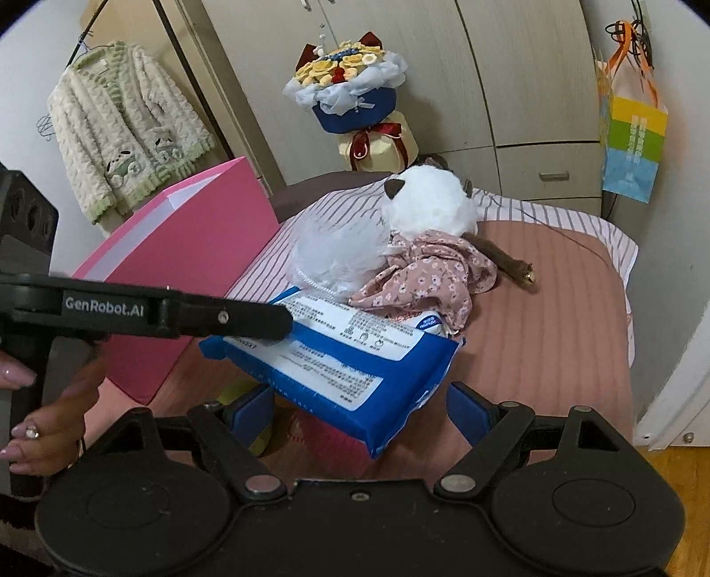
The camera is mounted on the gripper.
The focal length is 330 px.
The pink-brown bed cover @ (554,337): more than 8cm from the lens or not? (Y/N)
Y
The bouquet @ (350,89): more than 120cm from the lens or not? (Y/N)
N
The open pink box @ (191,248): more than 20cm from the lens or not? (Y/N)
Y
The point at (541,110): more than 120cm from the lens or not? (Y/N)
N
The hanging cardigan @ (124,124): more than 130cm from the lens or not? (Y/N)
N
